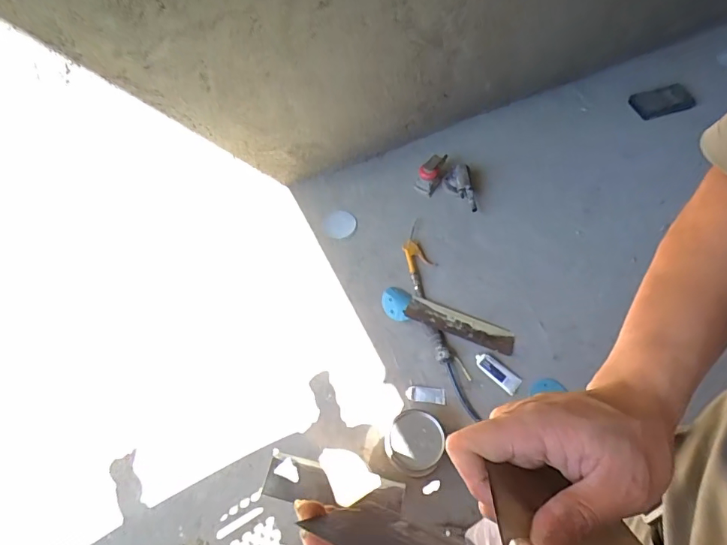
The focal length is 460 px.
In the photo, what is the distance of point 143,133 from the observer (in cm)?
116.4

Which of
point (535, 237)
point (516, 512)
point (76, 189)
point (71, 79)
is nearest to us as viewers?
point (516, 512)

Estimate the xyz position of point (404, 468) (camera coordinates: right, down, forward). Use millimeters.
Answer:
(101, 486, 1142)

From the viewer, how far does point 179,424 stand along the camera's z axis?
124.4 centimetres

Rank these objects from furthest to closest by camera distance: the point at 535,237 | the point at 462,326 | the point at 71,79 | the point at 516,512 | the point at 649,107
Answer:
the point at 649,107, the point at 535,237, the point at 462,326, the point at 71,79, the point at 516,512

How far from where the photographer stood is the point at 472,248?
5.065 feet

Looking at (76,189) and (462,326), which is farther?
(462,326)

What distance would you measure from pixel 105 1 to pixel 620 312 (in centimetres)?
152.2

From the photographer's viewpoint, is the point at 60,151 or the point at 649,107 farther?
the point at 649,107

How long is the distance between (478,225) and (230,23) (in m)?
0.967

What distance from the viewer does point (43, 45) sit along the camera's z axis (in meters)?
0.933

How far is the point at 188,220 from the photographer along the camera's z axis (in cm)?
135.4

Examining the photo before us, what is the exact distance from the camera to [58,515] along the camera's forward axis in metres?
1.143

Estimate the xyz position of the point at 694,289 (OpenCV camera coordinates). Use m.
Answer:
(0.220, 0.011, 0.308)

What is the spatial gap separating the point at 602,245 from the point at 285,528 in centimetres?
128.9

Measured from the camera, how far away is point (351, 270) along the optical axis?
1.484 metres

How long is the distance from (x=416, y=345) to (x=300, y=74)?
821mm

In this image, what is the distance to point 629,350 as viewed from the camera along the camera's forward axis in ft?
0.969

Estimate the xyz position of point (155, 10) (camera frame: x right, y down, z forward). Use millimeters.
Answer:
(-424, -535, 942)

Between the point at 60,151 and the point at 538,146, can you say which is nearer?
the point at 60,151

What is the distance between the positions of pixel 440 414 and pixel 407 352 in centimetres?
19.3

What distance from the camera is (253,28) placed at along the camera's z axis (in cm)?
107.4

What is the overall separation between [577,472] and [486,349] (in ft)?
3.692
